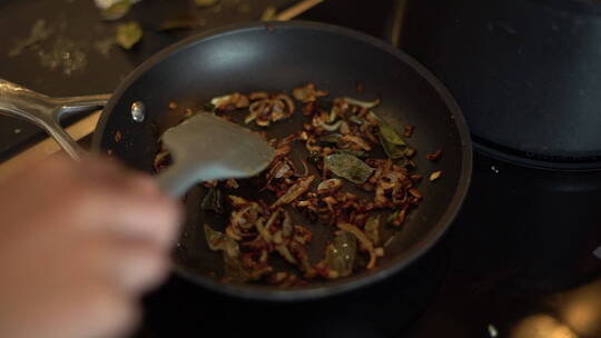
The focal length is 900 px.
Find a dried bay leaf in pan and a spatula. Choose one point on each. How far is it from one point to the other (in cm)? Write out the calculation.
Dried bay leaf in pan: pixel (228, 255), depth ≈ 68.1 cm
Spatula: pixel (210, 152), depth ≈ 65.3 cm
Gap across the image ≈ 7.7 cm
Depth gap = 68.1 − 65.3 = 2.8 cm
Straight-line distance = √(gap across the image² + depth gap²) = √(7.7² + 2.8²) = 8.2 cm
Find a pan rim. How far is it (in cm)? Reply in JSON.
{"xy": [360, 278], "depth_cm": 59.3}
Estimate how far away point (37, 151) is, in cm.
79.3
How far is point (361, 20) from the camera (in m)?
0.937
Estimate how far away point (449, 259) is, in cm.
70.4
